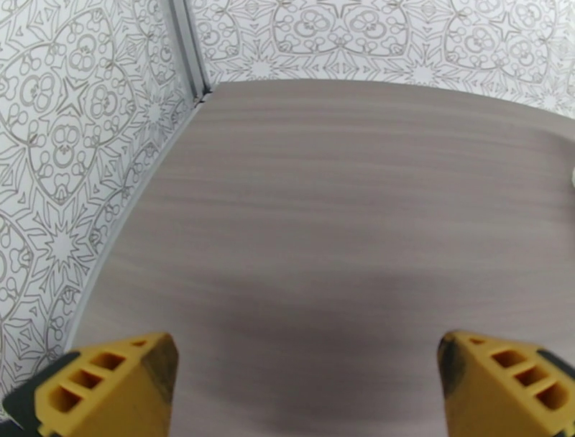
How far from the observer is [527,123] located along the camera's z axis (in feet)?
0.993

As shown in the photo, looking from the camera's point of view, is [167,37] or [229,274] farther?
[167,37]

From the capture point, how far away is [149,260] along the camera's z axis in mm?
219

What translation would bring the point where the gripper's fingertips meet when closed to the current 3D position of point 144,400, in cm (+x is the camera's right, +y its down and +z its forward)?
(-4.9, 0.9, -2.6)

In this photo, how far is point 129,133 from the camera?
0.334 meters

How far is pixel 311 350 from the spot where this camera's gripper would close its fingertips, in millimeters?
85

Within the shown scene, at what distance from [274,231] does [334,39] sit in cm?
30.3

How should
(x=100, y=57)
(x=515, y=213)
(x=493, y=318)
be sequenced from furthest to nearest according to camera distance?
(x=100, y=57), (x=515, y=213), (x=493, y=318)

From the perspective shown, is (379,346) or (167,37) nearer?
(379,346)

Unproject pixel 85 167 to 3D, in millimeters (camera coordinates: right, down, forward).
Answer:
(-245, -47, 265)

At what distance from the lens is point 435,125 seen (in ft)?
0.993

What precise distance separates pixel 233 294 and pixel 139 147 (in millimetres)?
275

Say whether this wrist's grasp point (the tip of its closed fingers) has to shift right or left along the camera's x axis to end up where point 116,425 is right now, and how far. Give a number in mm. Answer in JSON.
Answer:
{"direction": "left", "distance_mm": 50}

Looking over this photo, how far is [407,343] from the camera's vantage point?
0.162 meters

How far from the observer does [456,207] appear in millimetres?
226

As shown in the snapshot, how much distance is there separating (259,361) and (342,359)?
5.0 cm

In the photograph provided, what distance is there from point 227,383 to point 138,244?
0.475 feet

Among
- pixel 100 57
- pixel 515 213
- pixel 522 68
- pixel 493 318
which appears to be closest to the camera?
pixel 493 318

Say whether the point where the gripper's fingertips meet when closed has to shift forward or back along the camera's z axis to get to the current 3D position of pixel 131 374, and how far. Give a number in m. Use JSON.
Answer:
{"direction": "back", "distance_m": 0.030}

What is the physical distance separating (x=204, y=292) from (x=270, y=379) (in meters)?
0.078

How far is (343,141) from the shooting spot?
29.3cm

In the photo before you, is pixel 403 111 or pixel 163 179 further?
pixel 403 111

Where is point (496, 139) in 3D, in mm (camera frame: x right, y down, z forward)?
(224, -81, 282)

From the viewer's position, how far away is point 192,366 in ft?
0.532

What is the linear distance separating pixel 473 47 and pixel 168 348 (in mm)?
469

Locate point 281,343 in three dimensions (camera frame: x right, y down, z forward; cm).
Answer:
(-1.3, 8.3, 17.1)

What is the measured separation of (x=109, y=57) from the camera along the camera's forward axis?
0.270 m
